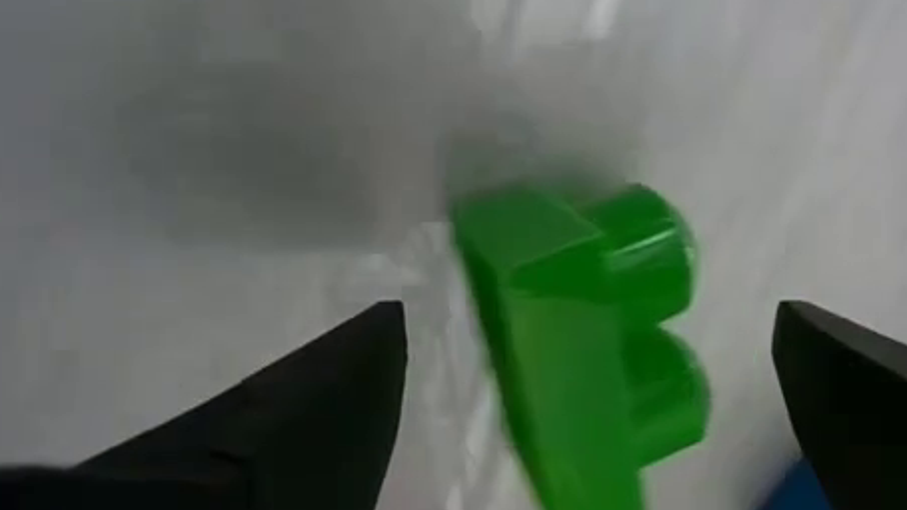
> What translation of the gripper, in its own frame, lands the fingertips on the green block at (584,361) in centimeters? Leave out the unit. Positive means right and up and forward.
-0.1, -0.6, +0.3
